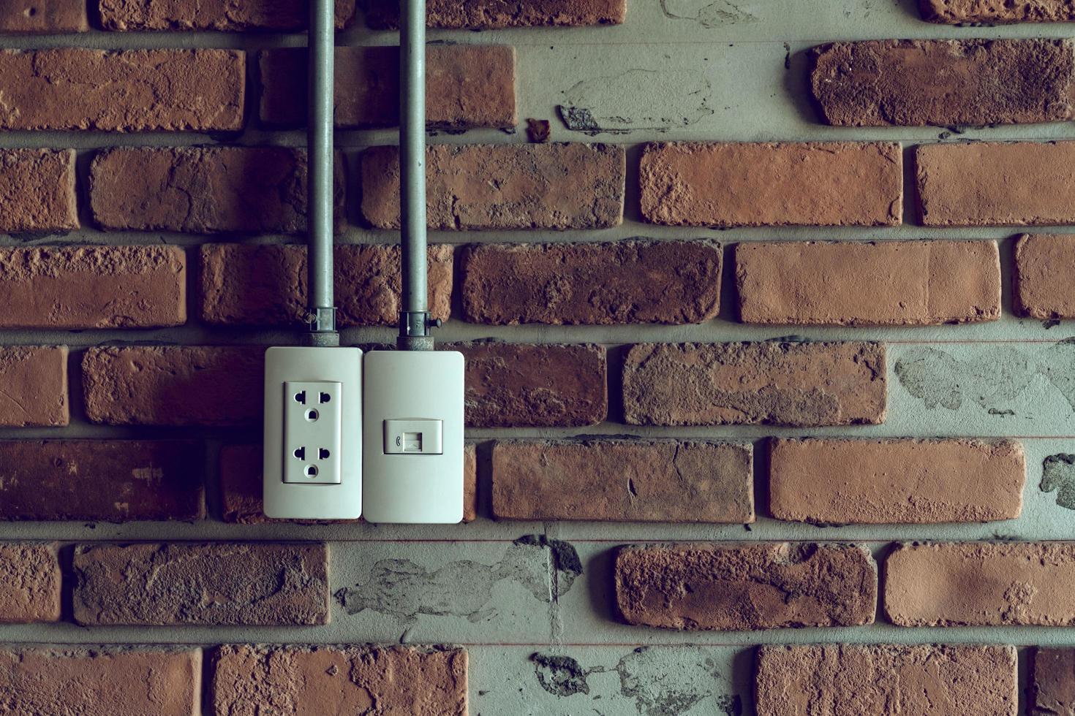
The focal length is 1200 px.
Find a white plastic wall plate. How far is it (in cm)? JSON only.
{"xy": [418, 428], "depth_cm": 82.7}
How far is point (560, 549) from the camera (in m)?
0.895
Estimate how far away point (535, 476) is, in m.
0.884
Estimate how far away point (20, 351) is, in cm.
88.9
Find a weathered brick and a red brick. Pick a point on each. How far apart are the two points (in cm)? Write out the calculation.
Weathered brick: pixel (504, 187), depth ≈ 88.6 cm
Red brick: pixel (755, 384), depth ≈ 88.4 cm
Difference across the image ≈ 23.4 cm
Depth difference = 88.6 - 88.4 = 0.2 cm
Straight-line distance = √(difference across the image² + depth difference²) = √(23.4² + 0.2²) = 23.4 cm
